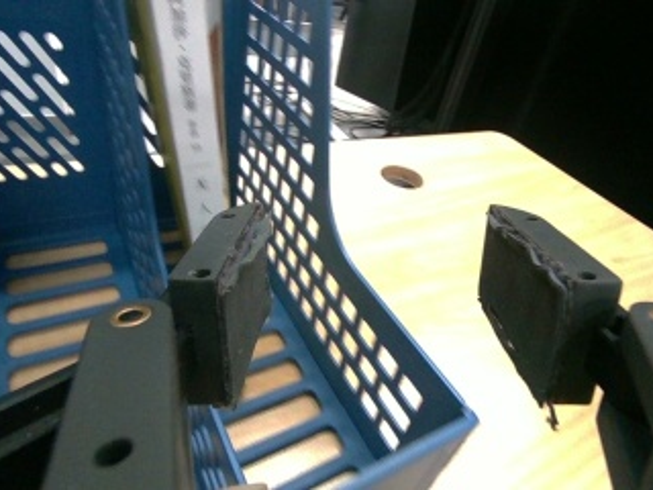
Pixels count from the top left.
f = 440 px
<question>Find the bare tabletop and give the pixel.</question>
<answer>x=445, y=254</answer>
